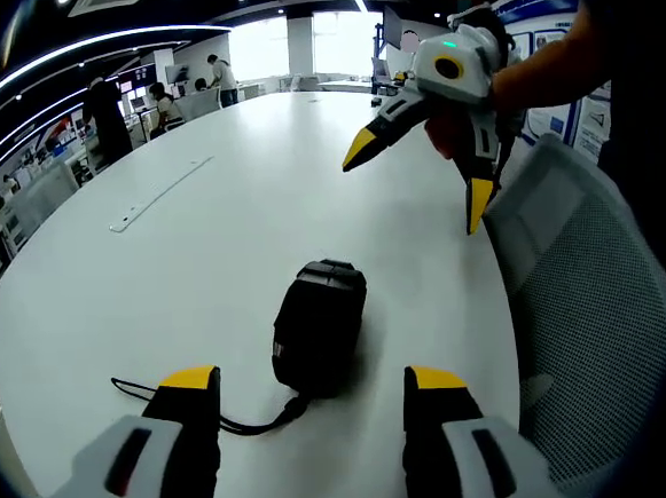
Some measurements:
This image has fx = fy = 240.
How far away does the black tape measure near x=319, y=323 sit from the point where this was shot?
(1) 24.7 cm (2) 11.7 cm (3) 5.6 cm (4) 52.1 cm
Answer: (2)
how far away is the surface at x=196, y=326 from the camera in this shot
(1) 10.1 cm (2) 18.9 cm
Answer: (2)
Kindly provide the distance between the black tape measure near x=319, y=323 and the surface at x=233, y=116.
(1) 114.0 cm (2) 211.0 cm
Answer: (1)
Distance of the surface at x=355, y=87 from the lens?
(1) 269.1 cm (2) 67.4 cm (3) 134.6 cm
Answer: (1)
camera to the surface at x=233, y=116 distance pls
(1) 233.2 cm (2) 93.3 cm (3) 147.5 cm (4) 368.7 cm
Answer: (2)
